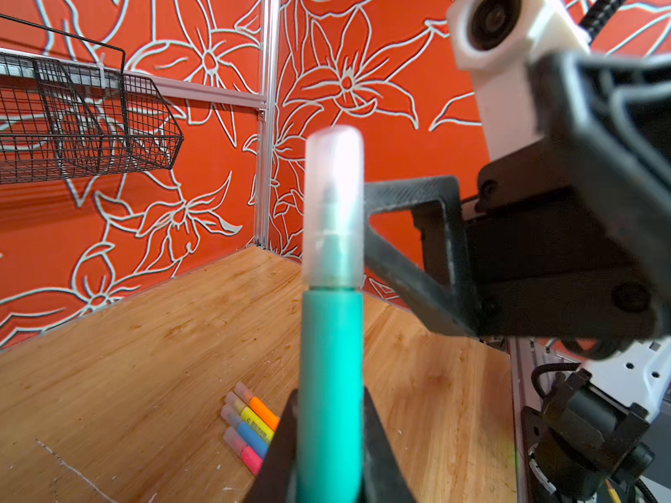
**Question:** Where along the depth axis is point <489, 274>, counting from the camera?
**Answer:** About 125 mm.

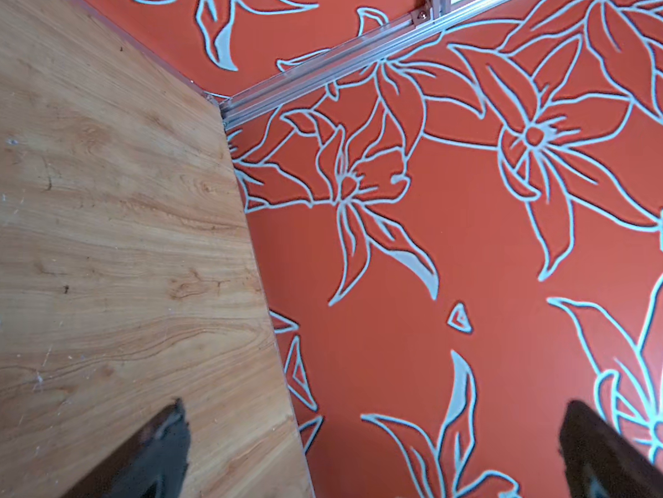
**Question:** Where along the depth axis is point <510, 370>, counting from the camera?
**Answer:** About 526 mm.

